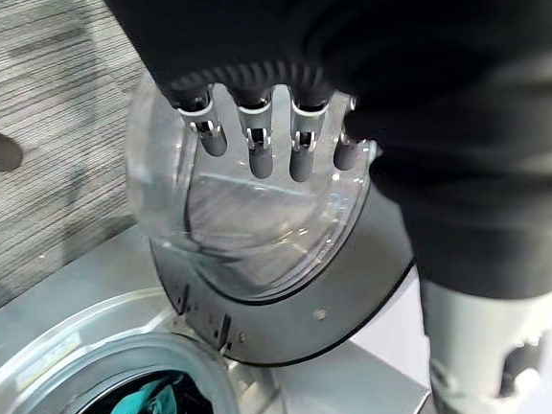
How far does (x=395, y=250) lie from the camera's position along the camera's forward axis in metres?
0.227

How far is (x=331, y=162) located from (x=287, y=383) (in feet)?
0.791

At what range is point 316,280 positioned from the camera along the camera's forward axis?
0.278 metres

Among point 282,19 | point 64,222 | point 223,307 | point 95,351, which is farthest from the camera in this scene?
point 64,222

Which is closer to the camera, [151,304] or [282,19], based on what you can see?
[282,19]

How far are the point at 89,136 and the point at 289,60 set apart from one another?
0.616 m

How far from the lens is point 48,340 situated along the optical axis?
440mm

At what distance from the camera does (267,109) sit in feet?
0.482

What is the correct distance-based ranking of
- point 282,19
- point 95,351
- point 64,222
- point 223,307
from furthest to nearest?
point 64,222
point 95,351
point 223,307
point 282,19

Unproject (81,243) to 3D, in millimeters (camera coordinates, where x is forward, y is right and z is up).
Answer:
(611, -386, -75)

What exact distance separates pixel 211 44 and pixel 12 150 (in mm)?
588

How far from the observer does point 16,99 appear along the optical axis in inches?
19.35

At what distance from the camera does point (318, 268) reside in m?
0.278

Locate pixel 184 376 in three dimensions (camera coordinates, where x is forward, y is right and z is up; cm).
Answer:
(41.6, -12.8, -23.8)

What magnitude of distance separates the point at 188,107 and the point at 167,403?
46.7 cm

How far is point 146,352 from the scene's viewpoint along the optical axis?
42.5cm

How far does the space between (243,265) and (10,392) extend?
375mm

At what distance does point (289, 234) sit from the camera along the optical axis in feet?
0.987

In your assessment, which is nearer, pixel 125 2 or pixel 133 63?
pixel 125 2

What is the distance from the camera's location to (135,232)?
0.604 m

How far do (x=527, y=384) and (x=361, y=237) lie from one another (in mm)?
181

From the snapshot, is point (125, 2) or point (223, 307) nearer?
point (125, 2)

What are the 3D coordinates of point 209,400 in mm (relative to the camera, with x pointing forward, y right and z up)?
(351, -79, -231)
